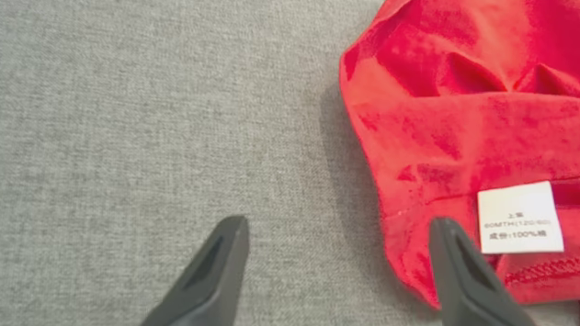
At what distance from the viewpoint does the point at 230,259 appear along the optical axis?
91 mm

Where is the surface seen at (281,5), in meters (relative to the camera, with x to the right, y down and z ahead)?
(-0.003, -0.073, 0.214)

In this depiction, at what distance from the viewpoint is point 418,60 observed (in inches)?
7.75

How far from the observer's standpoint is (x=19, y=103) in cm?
14.5

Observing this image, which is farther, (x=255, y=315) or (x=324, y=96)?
(x=324, y=96)

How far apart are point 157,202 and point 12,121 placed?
0.164ft

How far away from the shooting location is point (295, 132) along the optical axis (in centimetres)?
17.0

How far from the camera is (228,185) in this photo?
149mm

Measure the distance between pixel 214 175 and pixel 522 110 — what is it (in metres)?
0.12

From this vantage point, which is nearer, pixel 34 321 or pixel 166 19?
pixel 34 321

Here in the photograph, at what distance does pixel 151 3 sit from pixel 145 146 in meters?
0.07

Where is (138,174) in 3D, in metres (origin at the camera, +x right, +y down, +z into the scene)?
(-0.047, 0.004, 0.143)

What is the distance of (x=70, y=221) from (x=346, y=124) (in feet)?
0.34

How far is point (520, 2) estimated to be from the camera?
0.21 m

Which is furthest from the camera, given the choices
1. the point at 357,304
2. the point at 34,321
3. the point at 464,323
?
the point at 357,304

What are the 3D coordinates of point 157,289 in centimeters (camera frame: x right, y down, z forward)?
(-3.7, 3.5, 12.5)

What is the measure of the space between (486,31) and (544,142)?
0.209 ft

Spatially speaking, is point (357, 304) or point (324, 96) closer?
point (357, 304)

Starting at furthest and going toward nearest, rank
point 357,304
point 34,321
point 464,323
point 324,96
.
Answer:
1. point 324,96
2. point 357,304
3. point 34,321
4. point 464,323

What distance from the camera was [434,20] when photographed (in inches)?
7.96

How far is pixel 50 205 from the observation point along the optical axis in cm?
12.9

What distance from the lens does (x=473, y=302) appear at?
0.07 meters

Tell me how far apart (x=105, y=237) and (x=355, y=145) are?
95 millimetres
